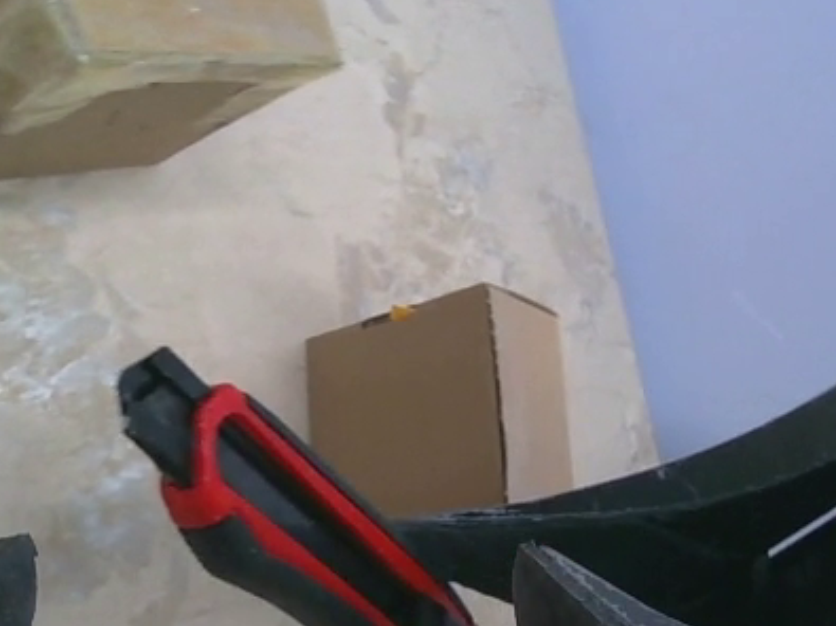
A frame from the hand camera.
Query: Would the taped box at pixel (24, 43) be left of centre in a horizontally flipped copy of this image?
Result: No
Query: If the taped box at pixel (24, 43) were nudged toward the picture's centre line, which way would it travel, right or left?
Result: Right
